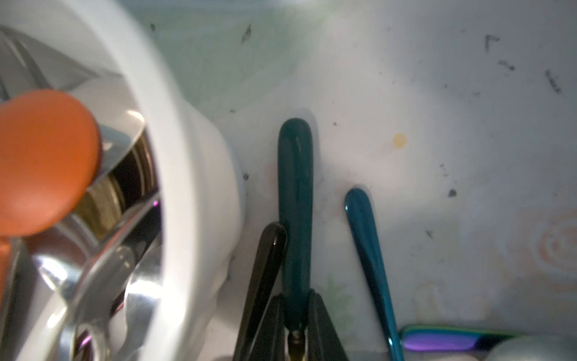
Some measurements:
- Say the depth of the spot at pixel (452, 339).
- About 9.2 cm from the camera.
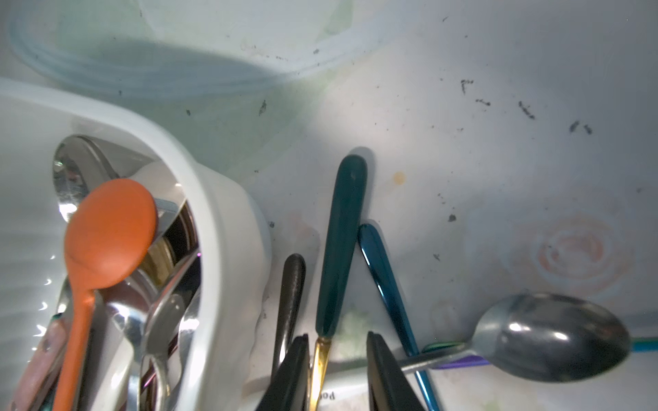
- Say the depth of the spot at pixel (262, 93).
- About 13.6 cm from the camera.
